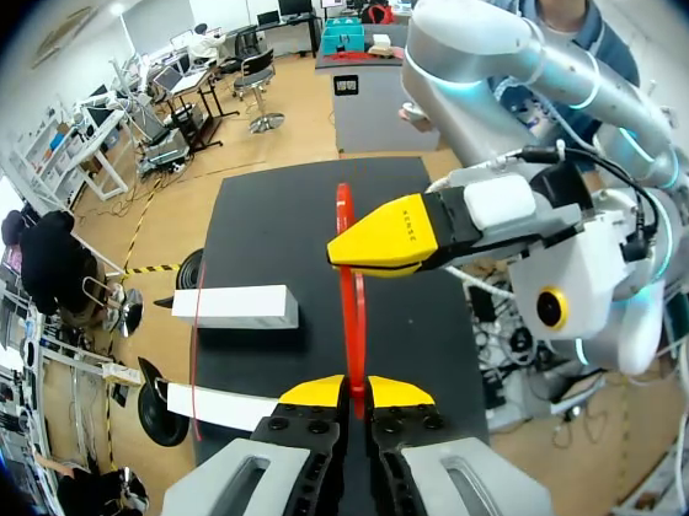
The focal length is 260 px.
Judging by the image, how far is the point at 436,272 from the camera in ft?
2.00

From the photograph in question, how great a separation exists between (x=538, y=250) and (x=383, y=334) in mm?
456

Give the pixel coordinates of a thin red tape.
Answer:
[351,318]

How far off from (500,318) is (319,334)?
3.396 ft

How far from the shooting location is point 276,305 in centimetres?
48.1

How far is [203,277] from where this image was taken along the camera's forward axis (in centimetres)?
64.6

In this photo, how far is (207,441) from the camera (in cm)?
43.6

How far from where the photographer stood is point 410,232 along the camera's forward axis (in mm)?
109

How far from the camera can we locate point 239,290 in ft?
1.64

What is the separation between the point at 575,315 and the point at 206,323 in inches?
25.19

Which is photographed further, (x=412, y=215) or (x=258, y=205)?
(x=258, y=205)

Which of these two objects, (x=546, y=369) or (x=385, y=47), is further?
(x=385, y=47)

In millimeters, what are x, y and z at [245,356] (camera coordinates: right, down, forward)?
(-231, 226, 541)

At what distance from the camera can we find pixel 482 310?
1.17 meters

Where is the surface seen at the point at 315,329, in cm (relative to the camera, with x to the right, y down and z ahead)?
(-6.6, 16.0, 56.5)

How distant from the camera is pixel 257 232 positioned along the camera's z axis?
27.66 inches

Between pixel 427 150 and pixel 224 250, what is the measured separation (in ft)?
5.82

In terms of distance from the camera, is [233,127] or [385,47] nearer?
[385,47]
